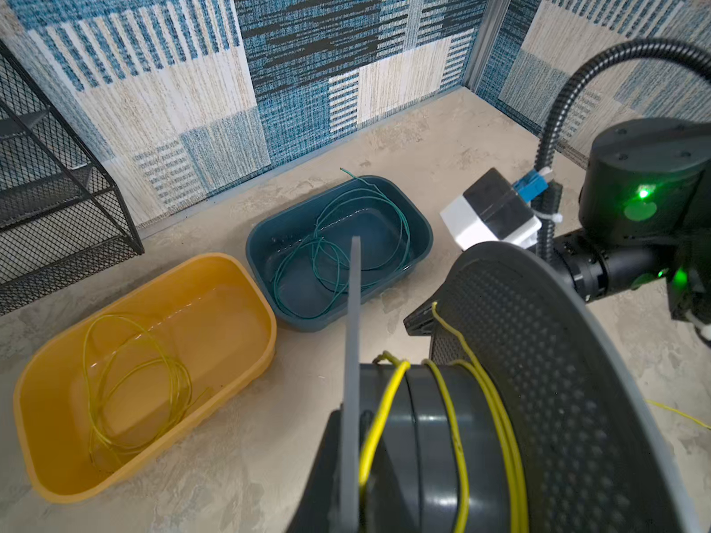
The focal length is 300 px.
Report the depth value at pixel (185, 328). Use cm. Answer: around 39.9 cm
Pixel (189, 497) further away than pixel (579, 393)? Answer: yes
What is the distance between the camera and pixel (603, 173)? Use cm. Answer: around 19.3 cm
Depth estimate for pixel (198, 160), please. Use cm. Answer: around 48.5 cm
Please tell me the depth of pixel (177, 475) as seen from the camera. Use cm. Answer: around 32.9 cm
